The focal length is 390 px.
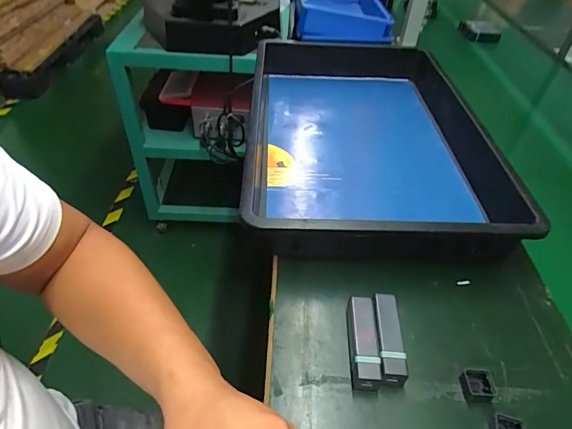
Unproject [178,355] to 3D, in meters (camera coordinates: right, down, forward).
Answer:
(-0.083, 0.110, 0.301)

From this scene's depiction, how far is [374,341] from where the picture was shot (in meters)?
0.389

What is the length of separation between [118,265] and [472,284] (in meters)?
0.407

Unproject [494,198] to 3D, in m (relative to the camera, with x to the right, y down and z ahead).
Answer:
(0.469, -0.036, 0.873)

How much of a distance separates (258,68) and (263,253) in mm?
784

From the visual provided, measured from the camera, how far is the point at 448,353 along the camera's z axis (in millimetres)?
409

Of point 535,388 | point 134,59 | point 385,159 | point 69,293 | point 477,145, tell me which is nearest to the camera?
point 69,293

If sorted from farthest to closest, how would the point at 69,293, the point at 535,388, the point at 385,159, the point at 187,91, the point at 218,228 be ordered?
the point at 218,228
the point at 187,91
the point at 385,159
the point at 535,388
the point at 69,293

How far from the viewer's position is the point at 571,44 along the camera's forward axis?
40.16 inches

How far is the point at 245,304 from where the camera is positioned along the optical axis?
1.435m

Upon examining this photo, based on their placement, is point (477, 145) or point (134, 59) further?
point (134, 59)

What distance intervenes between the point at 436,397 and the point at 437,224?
0.180 m

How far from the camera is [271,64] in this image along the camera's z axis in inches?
33.25

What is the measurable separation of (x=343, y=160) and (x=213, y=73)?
599 mm

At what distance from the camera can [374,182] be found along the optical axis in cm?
60.8

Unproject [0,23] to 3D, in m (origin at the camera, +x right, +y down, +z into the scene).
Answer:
(-1.445, -0.965, 1.962)

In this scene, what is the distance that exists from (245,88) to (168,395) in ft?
2.868

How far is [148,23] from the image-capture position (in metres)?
1.044

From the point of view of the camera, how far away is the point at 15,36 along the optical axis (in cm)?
203.1

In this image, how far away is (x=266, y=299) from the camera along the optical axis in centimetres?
140.0

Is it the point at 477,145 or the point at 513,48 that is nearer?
the point at 477,145

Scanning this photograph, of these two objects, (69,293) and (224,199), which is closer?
(69,293)

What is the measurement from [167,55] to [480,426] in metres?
1.058
